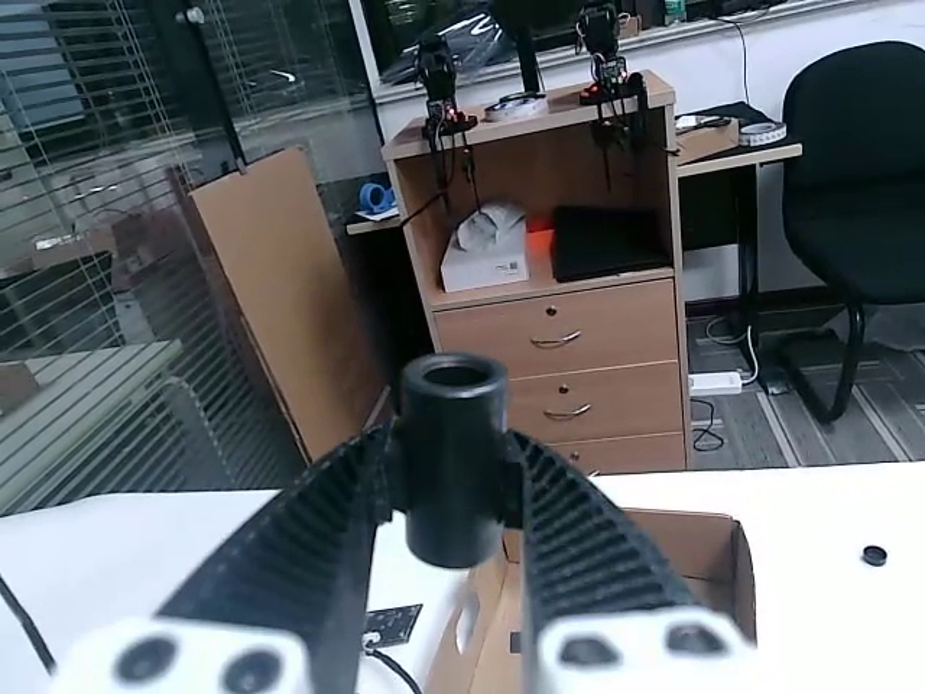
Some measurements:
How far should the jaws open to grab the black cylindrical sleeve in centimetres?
2.0 cm
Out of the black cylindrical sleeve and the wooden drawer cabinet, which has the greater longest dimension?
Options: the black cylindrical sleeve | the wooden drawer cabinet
the wooden drawer cabinet
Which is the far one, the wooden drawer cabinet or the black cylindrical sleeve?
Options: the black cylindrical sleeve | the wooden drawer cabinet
the wooden drawer cabinet
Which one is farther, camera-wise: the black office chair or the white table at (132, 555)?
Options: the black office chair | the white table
the black office chair
